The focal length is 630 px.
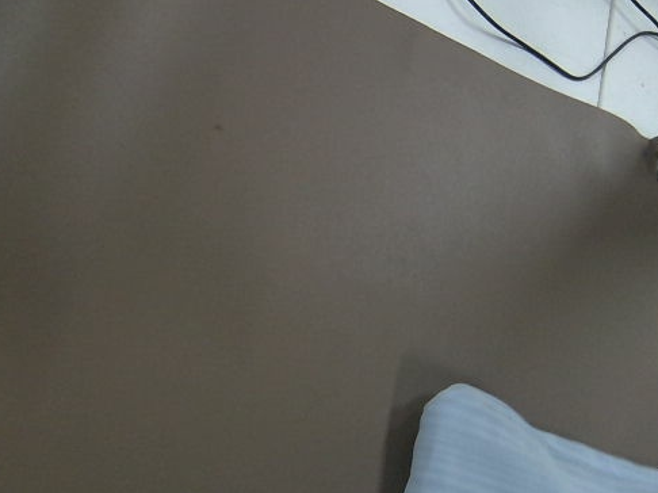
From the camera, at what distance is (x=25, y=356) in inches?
9.20

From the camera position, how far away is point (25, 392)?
230mm

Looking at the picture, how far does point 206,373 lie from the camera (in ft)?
0.838

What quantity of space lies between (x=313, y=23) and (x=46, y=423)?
9.11 inches

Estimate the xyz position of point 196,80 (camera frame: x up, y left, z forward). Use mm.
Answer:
(78, 63, 299)

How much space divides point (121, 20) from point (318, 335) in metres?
0.173

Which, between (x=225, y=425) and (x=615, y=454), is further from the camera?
(x=615, y=454)

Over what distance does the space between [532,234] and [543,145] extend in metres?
0.058

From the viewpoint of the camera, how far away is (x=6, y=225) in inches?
9.69

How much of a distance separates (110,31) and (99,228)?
0.097 metres

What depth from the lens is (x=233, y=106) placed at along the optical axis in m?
0.301

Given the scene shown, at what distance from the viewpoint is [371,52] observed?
34.2cm

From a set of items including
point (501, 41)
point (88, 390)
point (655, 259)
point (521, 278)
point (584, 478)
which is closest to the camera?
point (88, 390)

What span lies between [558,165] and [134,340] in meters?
0.251

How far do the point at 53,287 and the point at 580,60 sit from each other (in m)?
0.484

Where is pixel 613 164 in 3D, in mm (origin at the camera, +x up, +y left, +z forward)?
(48, -168, 379)

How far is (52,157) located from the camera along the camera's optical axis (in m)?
0.262

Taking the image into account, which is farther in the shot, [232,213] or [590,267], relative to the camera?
[590,267]

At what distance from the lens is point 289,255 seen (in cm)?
28.6

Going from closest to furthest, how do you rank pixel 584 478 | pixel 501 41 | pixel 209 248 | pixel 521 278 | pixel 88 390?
pixel 88 390, pixel 209 248, pixel 584 478, pixel 521 278, pixel 501 41

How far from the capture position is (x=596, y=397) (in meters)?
0.320

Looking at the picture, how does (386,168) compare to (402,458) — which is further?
(386,168)

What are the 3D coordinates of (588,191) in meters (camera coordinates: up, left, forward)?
(0.031, -0.148, 0.364)
